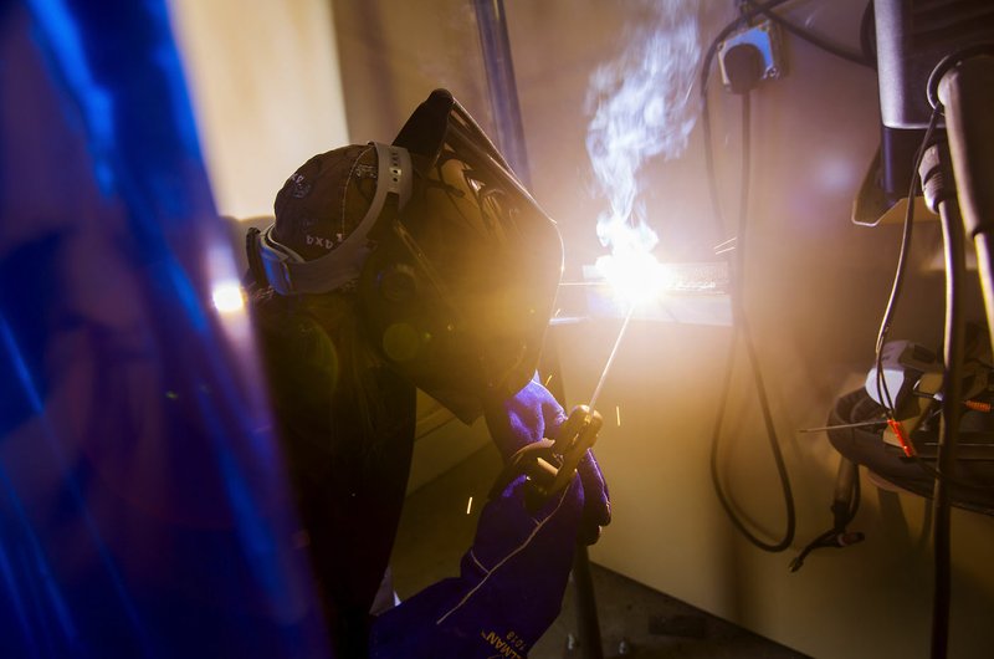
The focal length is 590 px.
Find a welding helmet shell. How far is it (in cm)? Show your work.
Position in the image: (425, 254)
Endpoints: (311, 159), (537, 351)
Span in the image = √((537 − 311)² + (351 − 159)²) = 297 px
Actual span ≈ 33.5 cm
Depth = focal length × actual span ÷ span in the image = 590 × 33.5 ÷ 297 = 66.5 cm
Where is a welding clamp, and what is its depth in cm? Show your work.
Position in the image: (552, 458)
Endpoints: (490, 497), (599, 415)
Span in the image = √((599 − 490)² + (497 − 415)²) = 136 px
Actual span ≈ 14.1 cm
Depth = focal length × actual span ÷ span in the image = 590 × 14.1 ÷ 136 = 61.2 cm
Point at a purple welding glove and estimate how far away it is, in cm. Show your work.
Position in the image: (492, 585)
Endpoints: (370, 657), (582, 507)
Span in the image = √((582 − 370)² + (657 − 507)²) = 260 px
Actual span ≈ 28.4 cm
Depth = focal length × actual span ÷ span in the image = 590 × 28.4 ÷ 260 = 64.4 cm
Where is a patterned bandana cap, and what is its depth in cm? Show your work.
Position in the image: (326, 200)
Endpoints: (286, 245), (370, 146)
Span in the image = √((370 − 286)² + (245 − 146)²) = 130 px
Actual span ≈ 13.9 cm
Depth = focal length × actual span ÷ span in the image = 590 × 13.9 ÷ 130 = 63.1 cm
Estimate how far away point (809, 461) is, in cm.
97.1
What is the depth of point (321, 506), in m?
0.682
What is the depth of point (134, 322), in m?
0.611
